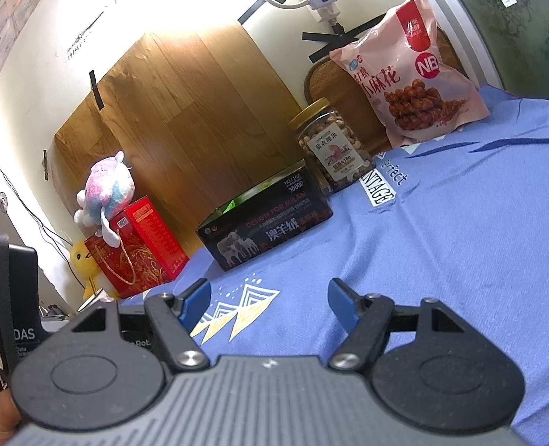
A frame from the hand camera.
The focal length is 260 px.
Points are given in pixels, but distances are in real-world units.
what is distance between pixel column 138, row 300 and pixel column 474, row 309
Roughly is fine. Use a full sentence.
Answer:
From pixel column 138, row 300 to pixel column 474, row 309 it is 62 cm.
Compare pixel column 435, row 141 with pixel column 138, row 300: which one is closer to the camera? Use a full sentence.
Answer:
Depth-wise, of pixel column 435, row 141 and pixel column 138, row 300, the nearer is pixel column 435, row 141.
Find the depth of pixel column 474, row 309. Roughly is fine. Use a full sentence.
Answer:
The z-distance from the camera to pixel column 474, row 309 is 12 cm.
